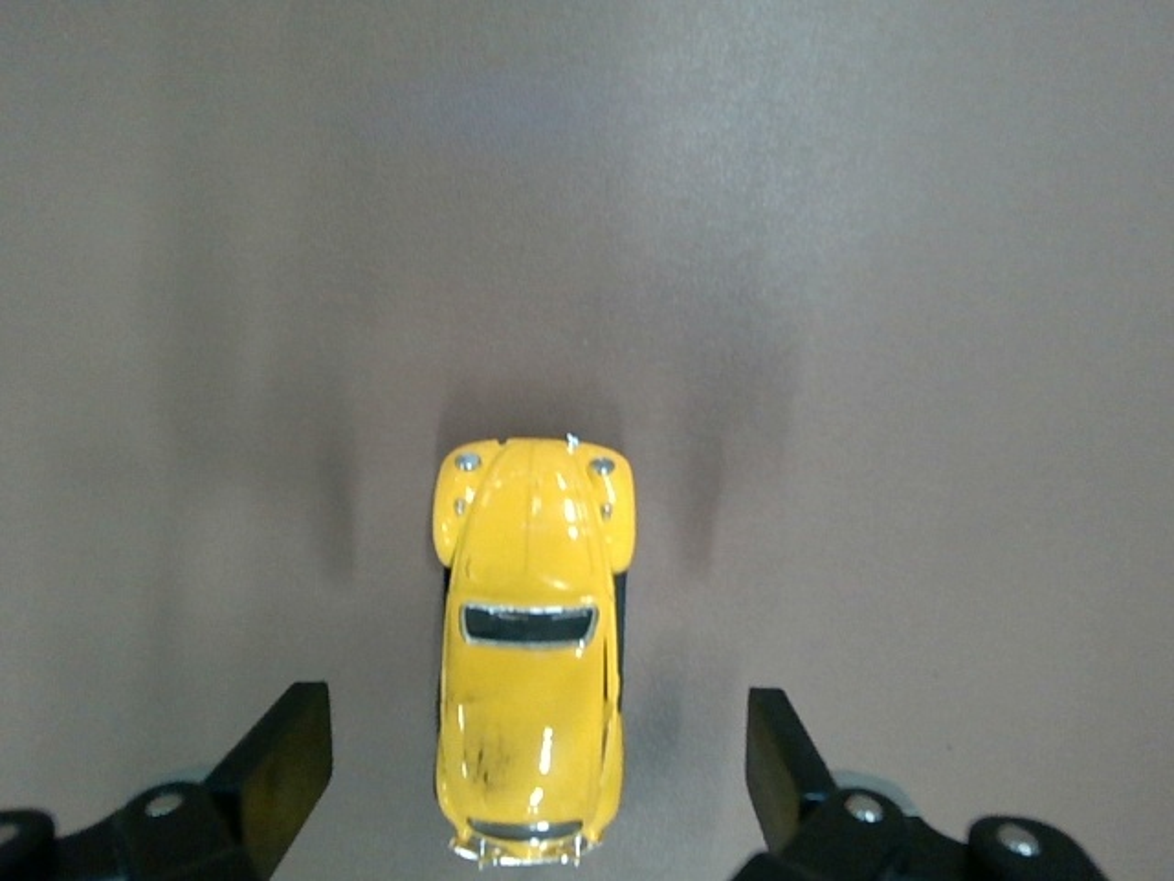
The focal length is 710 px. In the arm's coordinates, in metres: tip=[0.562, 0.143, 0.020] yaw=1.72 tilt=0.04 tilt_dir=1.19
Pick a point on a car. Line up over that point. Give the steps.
Car: pixel (531, 643)
Going straight down, the gripper lands at: (544, 701)
Error right in the picture ≈ -0.002 m
Error up in the picture ≈ 0.021 m
Picture right, in the arm's axes = (cos(yaw), sin(yaw)) = (cos(1.72), sin(1.72)) = (-0.149, 0.989)
Picture up, in the arm's axes = (-sin(yaw), cos(yaw)) = (-0.989, -0.149)
Move = error right * picture right + error up * picture up = -0.002 * (-0.149, 0.989) + 0.021 * (-0.989, -0.149) = (-0.020, -0.005) m
New position = tip + move = (0.562, 0.143) + (-0.020, -0.005) = (0.542, 0.138) m
Length of the move = sqrt((-0.020)^2 + (-0.005)^2) = 0.021 m
Lined up before the move (within 0.02 m)? 0.021 >= 0.02, so no
